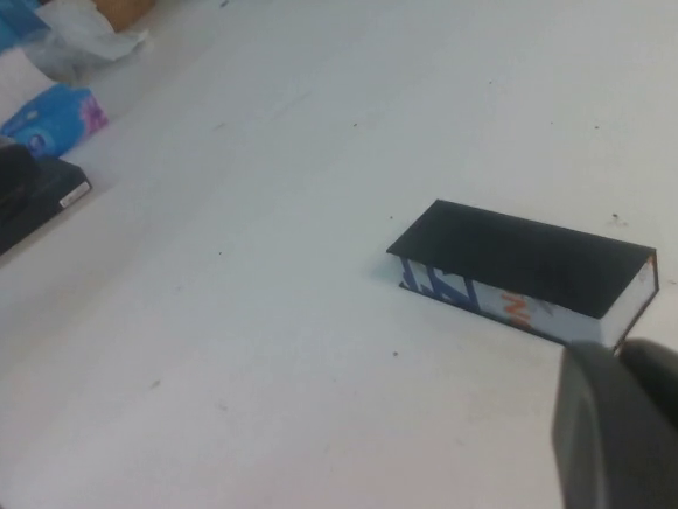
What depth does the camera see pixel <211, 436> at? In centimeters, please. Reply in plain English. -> From the lens, pixel <211, 436> is about 50.5 cm away.
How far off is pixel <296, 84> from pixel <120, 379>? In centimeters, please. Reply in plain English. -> The direct distance between pixel <120, 379> and pixel <296, 84> works out to 48.1 cm.
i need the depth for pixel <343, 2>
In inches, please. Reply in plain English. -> The range from the camera to pixel <343, 2> is 43.0 in.
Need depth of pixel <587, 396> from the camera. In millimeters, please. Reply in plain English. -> Pixel <587, 396> is at a depth of 102 mm.
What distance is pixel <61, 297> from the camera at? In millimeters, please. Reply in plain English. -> The camera sees pixel <61, 297> at a depth of 735 mm.
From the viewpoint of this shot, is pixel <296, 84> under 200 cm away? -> yes
